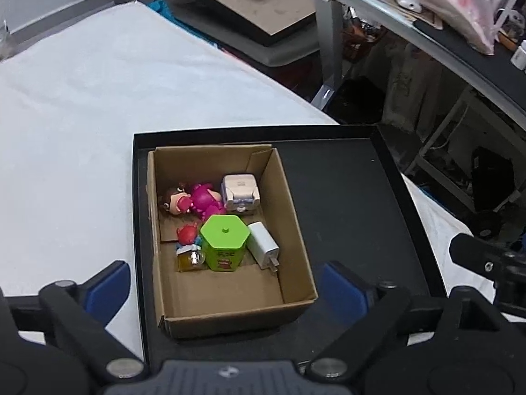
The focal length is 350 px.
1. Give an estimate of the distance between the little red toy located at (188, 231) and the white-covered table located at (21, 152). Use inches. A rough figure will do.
About 12 inches
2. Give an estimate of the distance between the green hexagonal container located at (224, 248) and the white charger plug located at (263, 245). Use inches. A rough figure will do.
About 2 inches
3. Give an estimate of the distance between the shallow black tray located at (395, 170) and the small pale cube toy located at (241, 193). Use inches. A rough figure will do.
About 11 inches
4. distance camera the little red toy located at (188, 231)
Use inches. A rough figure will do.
About 16 inches
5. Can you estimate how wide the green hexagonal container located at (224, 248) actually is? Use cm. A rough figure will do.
About 5 centimeters
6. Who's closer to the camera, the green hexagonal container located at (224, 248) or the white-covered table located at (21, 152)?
The green hexagonal container
